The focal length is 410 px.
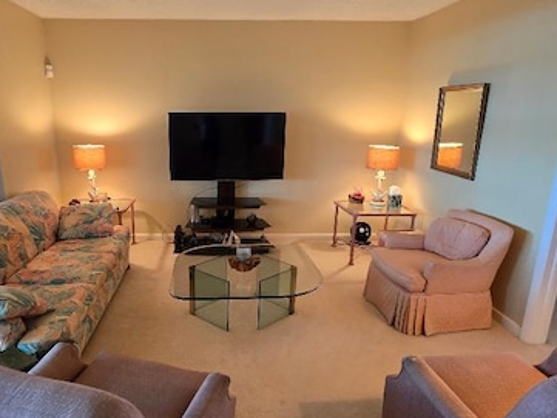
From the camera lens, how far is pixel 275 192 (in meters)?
5.02

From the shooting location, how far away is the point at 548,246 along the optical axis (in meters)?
2.90

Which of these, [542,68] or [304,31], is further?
[304,31]

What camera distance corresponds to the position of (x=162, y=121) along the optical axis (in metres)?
4.63

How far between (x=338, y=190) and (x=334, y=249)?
0.76 metres

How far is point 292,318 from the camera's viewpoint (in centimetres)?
316

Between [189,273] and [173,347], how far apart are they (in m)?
0.63

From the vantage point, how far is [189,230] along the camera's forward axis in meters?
4.50

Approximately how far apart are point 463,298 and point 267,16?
3307 mm

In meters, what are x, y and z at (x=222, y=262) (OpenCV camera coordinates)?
(-0.50, 0.47, 3.43)

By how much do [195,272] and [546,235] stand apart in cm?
241

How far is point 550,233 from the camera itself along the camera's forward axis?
289cm

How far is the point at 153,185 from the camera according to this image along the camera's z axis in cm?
476

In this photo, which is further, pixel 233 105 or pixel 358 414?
pixel 233 105

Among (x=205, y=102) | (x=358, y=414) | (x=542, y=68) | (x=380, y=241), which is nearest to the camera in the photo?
(x=358, y=414)

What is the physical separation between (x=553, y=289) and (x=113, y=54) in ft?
14.9

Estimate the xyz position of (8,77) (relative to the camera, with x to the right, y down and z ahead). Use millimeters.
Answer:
(-2493, -1202, 3512)

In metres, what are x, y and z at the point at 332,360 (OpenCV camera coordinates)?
(0.33, 0.99, 2.66)

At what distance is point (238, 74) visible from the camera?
4661mm

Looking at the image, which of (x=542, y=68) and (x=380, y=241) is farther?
(x=380, y=241)

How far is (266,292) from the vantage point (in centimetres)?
287

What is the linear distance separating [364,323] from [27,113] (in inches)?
147

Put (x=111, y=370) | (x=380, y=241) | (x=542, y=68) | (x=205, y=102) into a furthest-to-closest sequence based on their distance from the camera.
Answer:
(x=205, y=102)
(x=380, y=241)
(x=542, y=68)
(x=111, y=370)
